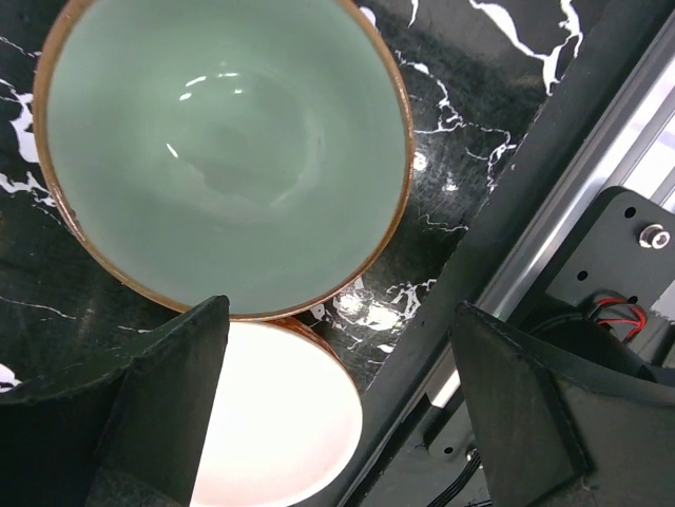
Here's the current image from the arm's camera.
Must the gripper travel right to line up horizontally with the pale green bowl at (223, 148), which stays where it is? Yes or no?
no
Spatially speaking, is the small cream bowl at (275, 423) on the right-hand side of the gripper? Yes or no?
no
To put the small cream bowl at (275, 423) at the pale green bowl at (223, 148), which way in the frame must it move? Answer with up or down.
up
